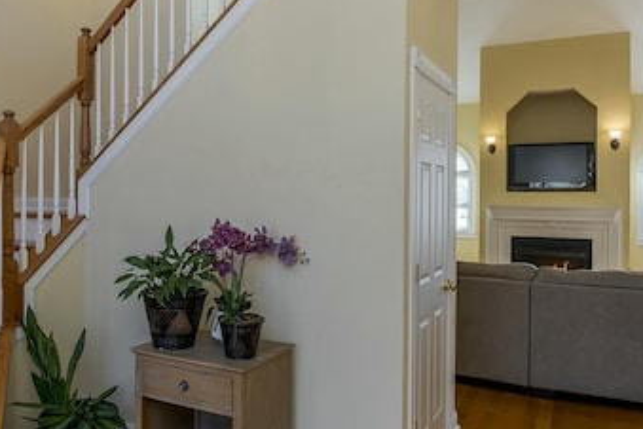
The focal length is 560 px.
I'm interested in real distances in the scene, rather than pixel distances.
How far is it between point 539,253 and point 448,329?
512cm

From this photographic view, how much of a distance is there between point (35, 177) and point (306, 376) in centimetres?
259

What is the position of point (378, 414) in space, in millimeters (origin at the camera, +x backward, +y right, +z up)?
(-2536, 243, -892)

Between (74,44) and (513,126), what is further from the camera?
(513,126)

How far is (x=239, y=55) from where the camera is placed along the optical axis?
9.36 feet

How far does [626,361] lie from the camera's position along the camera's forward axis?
392 cm

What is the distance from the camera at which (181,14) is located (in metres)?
4.12

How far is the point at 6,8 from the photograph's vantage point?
384 cm

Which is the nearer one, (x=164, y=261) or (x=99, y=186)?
(x=164, y=261)

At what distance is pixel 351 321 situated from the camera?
8.50 feet

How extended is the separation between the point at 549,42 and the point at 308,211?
6168 mm

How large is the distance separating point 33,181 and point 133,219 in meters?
1.32

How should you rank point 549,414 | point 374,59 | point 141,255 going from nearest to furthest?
point 374,59 → point 141,255 → point 549,414

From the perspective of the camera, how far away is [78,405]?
262 centimetres

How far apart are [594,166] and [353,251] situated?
6.10 m

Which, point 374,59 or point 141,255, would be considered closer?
point 374,59

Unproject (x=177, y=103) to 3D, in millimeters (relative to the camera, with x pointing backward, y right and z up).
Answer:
(-3015, -797, 607)

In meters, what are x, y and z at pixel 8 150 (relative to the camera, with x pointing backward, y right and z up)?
(-2.58, -1.50, 0.30)

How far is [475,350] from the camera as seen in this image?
14.1ft

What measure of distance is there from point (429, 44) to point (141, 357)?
2.06 m

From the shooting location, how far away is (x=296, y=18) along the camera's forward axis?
2.71m

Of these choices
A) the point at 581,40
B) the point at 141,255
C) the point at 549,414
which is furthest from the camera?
the point at 581,40

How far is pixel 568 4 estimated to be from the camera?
677cm
